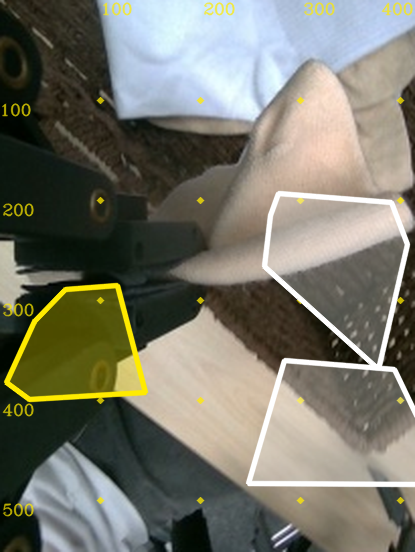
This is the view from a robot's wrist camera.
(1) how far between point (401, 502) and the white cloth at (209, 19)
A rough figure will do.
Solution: 36 centimeters
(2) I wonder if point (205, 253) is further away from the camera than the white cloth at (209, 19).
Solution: No
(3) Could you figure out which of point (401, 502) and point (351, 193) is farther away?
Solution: Point (401, 502)
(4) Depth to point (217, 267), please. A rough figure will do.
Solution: 10 centimeters
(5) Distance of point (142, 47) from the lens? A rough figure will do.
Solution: 23 centimeters
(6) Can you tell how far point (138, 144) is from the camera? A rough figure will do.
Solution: 26 centimeters
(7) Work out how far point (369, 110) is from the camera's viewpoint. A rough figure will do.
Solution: 25 centimeters
